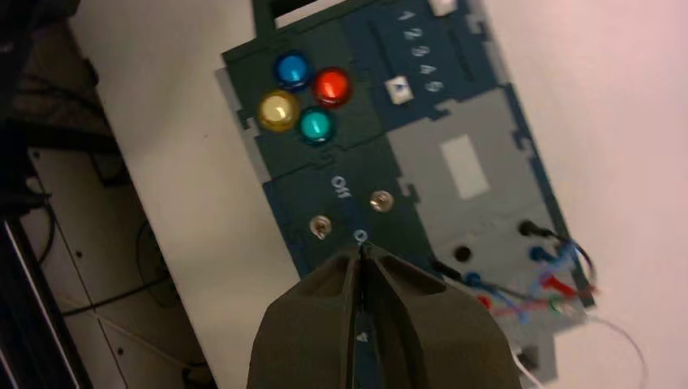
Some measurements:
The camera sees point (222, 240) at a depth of 0.373 metres.
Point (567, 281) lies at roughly 0.281 metres from the camera.
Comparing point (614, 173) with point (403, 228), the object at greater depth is point (614, 173).
